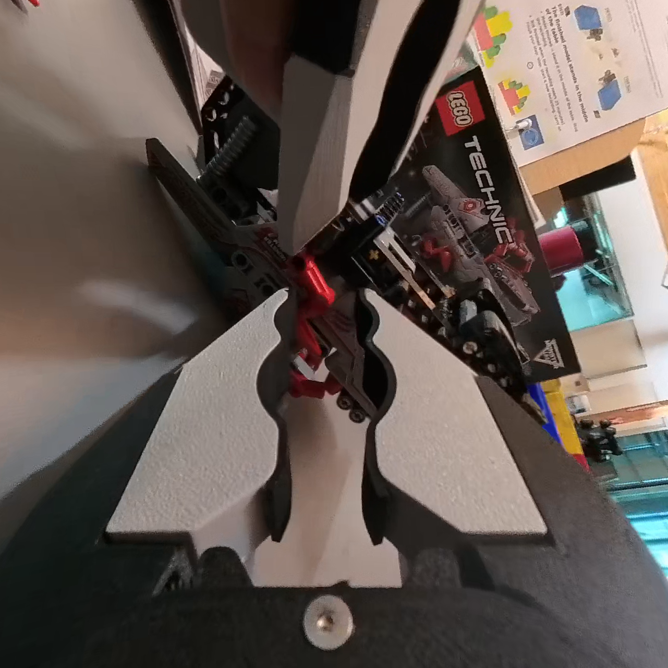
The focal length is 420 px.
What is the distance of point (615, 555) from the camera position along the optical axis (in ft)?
0.201

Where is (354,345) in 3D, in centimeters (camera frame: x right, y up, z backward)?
(0.8, -0.5, -16.5)

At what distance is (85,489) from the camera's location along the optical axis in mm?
69

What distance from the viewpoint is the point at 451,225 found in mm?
353

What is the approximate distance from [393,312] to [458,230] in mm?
265

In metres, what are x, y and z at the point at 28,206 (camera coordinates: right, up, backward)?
(-0.087, 0.036, -0.118)

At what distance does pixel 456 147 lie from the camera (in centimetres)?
33.2

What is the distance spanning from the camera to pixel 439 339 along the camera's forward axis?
0.158 metres

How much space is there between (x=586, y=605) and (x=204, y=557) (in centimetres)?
5.2

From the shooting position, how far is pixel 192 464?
0.073 metres

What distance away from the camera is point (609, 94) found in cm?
44.8

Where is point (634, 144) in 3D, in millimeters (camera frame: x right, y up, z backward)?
(328, 206, -460)

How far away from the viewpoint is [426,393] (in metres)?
0.089

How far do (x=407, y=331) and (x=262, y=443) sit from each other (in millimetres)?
49

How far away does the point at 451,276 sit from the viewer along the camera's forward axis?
14.48 inches

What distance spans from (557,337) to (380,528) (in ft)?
1.122
